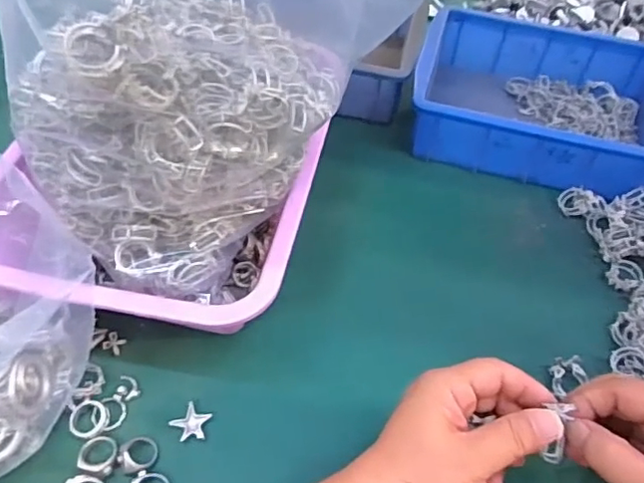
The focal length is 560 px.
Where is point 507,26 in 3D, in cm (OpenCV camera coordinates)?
(19.3, -22.4, 56.4)

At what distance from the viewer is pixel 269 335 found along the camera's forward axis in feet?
1.371

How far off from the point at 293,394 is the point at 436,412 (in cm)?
12.5

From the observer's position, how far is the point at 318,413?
0.381 metres

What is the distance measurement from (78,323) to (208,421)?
0.111 m

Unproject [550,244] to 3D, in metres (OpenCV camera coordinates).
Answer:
(0.198, 0.002, 0.475)

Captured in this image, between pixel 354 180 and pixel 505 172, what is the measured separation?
0.142m

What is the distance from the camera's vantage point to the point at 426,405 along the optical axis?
0.295 m

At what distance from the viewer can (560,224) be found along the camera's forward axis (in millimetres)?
488

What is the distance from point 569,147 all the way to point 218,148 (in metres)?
0.312

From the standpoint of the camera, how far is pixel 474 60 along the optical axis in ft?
1.970

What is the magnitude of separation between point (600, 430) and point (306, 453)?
17.8 cm

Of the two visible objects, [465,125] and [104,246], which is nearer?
[104,246]

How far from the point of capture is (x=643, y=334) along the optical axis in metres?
0.412

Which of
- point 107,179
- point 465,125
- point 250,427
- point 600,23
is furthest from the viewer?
point 600,23

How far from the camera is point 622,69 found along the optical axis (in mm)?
567

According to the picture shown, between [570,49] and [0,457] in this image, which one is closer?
[0,457]

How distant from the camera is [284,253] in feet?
1.206

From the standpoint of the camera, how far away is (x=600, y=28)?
0.627m

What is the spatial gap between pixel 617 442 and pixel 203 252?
264mm

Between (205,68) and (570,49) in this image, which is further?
(570,49)

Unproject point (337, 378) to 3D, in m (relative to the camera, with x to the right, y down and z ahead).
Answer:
(0.011, 0.097, 0.400)

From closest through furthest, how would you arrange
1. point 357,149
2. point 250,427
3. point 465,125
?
1. point 250,427
2. point 465,125
3. point 357,149
